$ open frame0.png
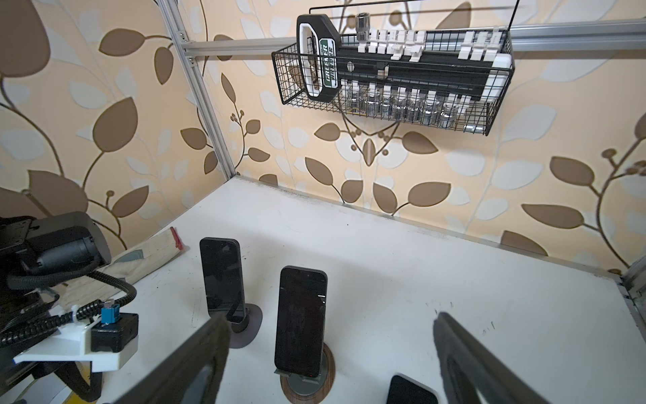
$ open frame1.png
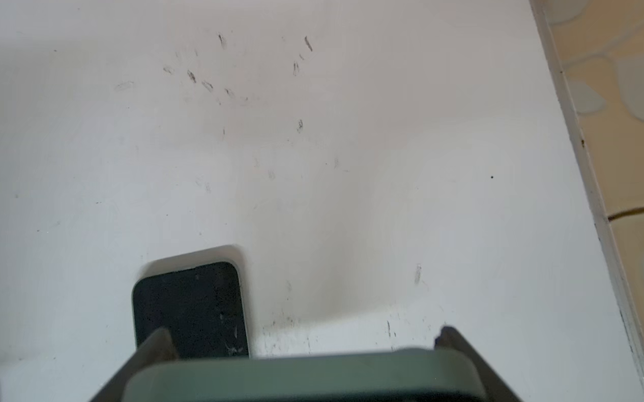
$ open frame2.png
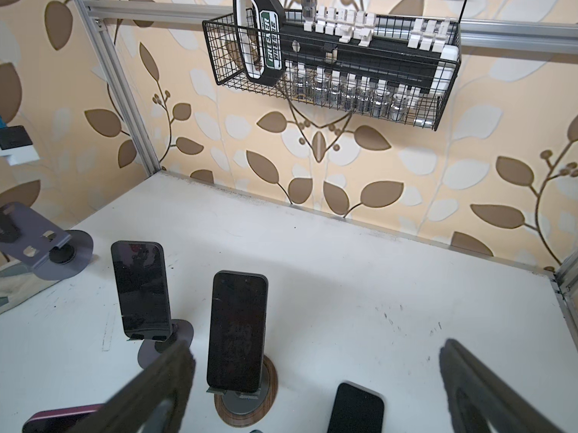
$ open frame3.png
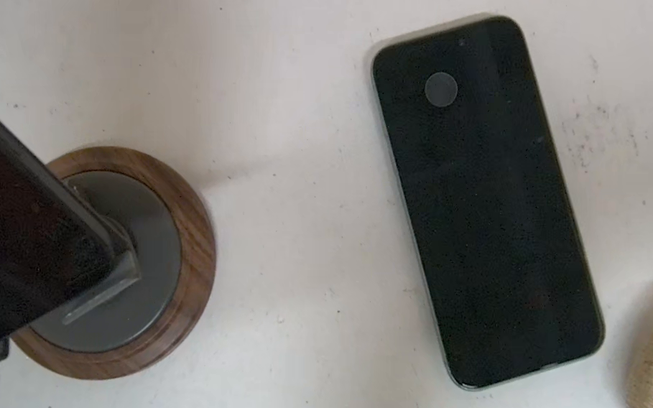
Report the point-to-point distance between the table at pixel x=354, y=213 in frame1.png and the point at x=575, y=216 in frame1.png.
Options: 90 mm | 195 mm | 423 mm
195 mm
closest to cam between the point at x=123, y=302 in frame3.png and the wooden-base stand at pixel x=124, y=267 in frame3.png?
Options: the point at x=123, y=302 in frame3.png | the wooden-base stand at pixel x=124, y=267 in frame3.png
the wooden-base stand at pixel x=124, y=267 in frame3.png
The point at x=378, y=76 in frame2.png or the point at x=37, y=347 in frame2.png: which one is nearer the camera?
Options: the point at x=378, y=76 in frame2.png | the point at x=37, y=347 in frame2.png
the point at x=378, y=76 in frame2.png
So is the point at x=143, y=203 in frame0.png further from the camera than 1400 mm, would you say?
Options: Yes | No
No
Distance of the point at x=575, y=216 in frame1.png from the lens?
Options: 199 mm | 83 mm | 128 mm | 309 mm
309 mm
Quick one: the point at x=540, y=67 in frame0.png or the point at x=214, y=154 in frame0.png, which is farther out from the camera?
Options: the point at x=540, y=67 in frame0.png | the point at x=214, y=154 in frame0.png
the point at x=214, y=154 in frame0.png
